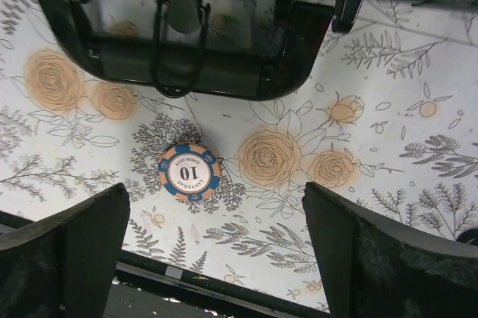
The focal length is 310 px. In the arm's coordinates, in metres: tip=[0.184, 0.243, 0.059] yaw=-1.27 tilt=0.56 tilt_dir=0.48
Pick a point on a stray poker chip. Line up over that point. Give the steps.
Stray poker chip: pixel (189, 166)
Spot straight below the gripper: (226, 153)
Gap right in the image ≈ -0.024 m
Gap up in the image ≈ -0.005 m
Image right, in the arm's axes = (cos(yaw), sin(yaw)) = (cos(-1.27), sin(-1.27)) = (0.296, -0.955)
Image up, in the arm's axes = (-sin(yaw), cos(yaw)) = (0.955, 0.296)
Move = gap right × image right + gap up × image up = -0.024 × (0.296, -0.955) + (-0.005) × (0.955, 0.296) = (-0.012, 0.021) m
Goal = tip + move = (0.184, 0.243) + (-0.012, 0.021) = (0.172, 0.264) m
Length of the move = √((-0.012)² + 0.021²) = 0.024 m
Lined up already (within 0.02 m)? 0.024 ≥ 0.02, so no
